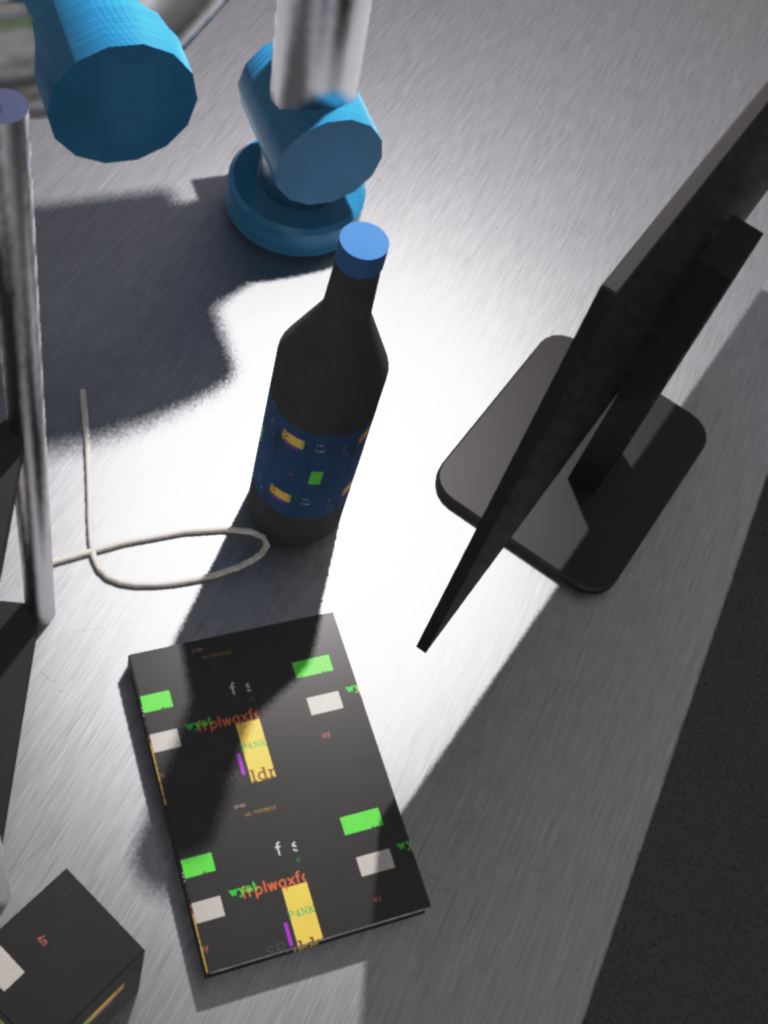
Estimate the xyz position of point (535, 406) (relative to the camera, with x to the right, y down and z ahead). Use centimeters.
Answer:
(13.0, -9.0, 108.7)

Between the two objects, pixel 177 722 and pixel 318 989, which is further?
pixel 177 722

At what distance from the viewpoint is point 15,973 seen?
0.674m

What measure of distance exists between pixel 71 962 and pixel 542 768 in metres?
0.379

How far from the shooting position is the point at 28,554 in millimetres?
820

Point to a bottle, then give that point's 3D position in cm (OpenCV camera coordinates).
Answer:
(322,399), at (-4.0, -7.3, 82.4)

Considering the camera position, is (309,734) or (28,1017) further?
(309,734)

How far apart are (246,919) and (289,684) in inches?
6.52

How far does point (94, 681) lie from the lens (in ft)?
2.937

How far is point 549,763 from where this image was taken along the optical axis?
931mm

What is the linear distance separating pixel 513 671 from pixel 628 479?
0.209 meters

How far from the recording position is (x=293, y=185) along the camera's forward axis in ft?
3.480

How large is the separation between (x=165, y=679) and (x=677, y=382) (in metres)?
0.544

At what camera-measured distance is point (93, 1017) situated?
0.716m

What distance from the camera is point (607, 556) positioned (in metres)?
1.022

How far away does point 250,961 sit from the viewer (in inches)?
32.15

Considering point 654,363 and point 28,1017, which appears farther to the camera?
point 654,363

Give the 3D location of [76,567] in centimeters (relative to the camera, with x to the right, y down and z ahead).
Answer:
(-22.7, 4.1, 93.7)
